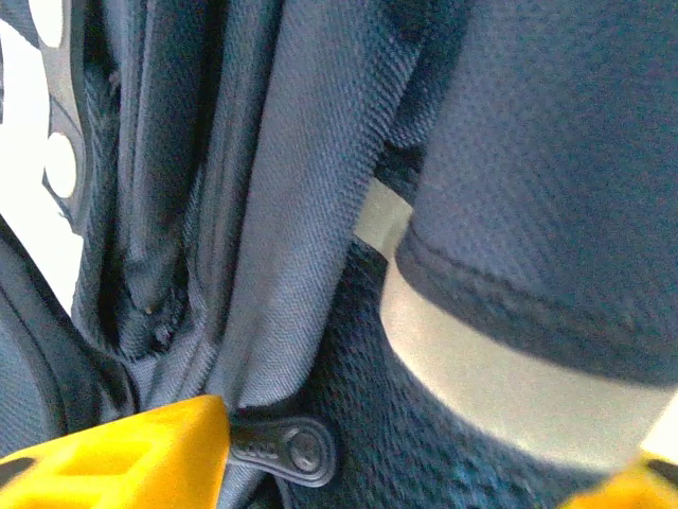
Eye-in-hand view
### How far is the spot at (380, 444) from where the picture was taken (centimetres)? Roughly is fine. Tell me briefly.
The spot at (380, 444) appears at a camera distance of 8 cm.

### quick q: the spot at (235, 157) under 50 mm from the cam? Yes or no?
No

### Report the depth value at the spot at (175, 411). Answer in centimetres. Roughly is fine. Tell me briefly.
Along the camera's viewing axis, the spot at (175, 411) is 8 cm out.

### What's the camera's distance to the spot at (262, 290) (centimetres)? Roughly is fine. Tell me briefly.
The z-distance from the camera to the spot at (262, 290) is 10 cm.

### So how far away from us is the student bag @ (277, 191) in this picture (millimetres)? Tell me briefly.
The depth of the student bag @ (277, 191) is 95 mm.

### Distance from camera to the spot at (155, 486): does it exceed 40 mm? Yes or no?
Yes

